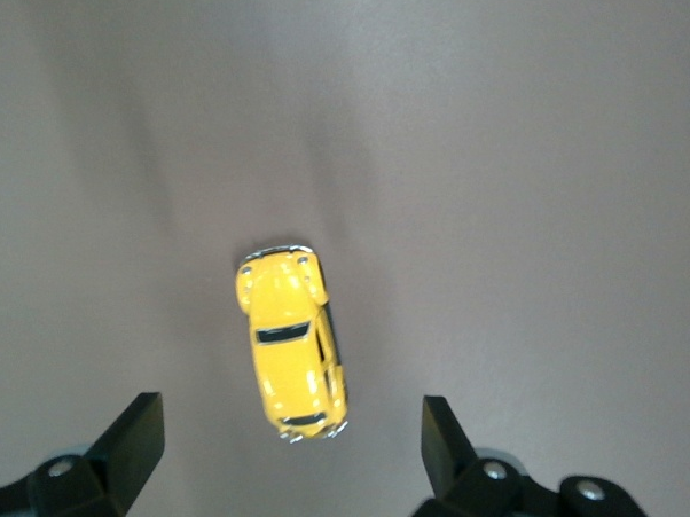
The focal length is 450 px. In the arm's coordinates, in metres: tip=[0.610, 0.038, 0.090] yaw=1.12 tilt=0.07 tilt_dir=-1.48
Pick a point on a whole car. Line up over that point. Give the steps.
Whole car: pixel (291, 343)
Where the gripper would land: (309, 345)
Error right in the picture ≈ -0.008 m
Error up in the picture ≈ 0.001 m
Picture right, in the arm's axes = (cos(yaw), sin(yaw)) = (cos(1.12), sin(1.12)) = (0.436, 0.900)
Picture up, in the arm's axes = (-sin(yaw), cos(yaw)) = (-0.900, 0.436)
Move = error right × picture right + error up × picture up = -0.008 × (0.436, 0.900) + 0.001 × (-0.900, 0.436) = (-0.004, -0.007) m
New position = tip + move = (0.610, 0.038) + (-0.004, -0.007) = (0.606, 0.031) m
Distance to move = √((-0.004)² + (-0.007)²) = 0.008 m
Lined up before the move (within 0.02 m)? 0.008 < 0.02, so yes
